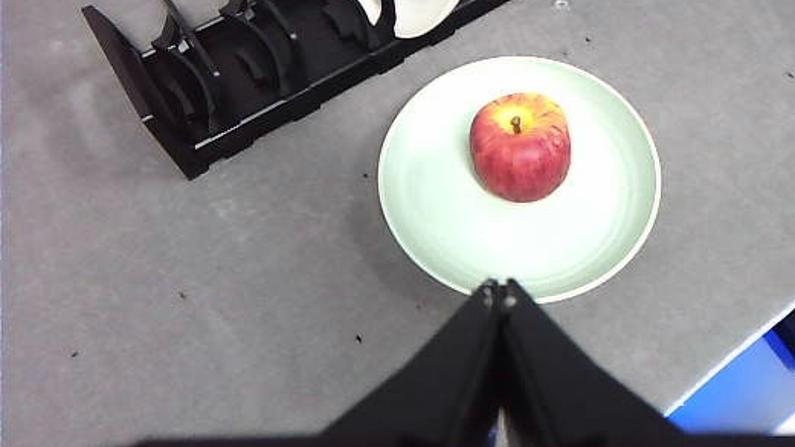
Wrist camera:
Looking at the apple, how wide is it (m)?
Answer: 0.068
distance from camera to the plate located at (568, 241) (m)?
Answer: 0.481
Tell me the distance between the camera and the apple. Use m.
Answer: 0.452
